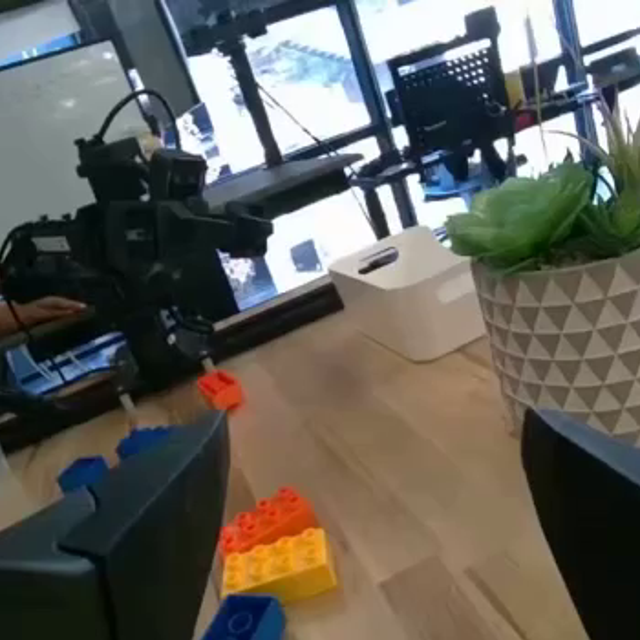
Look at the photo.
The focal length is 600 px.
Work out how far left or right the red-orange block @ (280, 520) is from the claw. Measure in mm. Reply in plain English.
The arm's lateral step to align the jaws with the red-orange block @ (280, 520) is 39 mm left.

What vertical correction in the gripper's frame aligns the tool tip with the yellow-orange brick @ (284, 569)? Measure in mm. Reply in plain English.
For the arm to point straight at the yellow-orange brick @ (284, 569), its up/down shift in gripper coordinates is 190 mm down.

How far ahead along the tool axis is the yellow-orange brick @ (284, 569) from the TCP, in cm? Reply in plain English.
The approach-axis offset between the TCP and the yellow-orange brick @ (284, 569) is 17.2 cm.

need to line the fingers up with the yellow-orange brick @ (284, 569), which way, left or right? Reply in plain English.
To reach the yellow-orange brick @ (284, 569), the hand has to go left.

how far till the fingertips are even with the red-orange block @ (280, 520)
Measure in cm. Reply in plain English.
The approach-axis offset between the TCP and the red-orange block @ (280, 520) is 21.9 cm.

